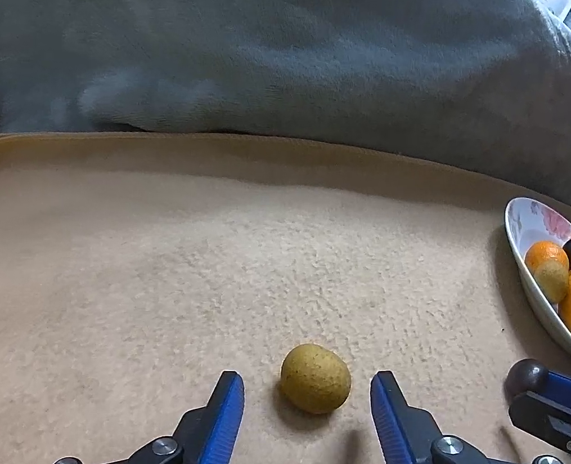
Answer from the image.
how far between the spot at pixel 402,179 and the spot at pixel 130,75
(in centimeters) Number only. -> 19.5
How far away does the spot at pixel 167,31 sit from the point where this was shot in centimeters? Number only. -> 16.3
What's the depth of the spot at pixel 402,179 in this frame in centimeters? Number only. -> 24.2
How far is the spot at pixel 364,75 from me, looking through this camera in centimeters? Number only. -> 18.6
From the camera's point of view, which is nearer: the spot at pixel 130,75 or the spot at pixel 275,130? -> spot at pixel 130,75
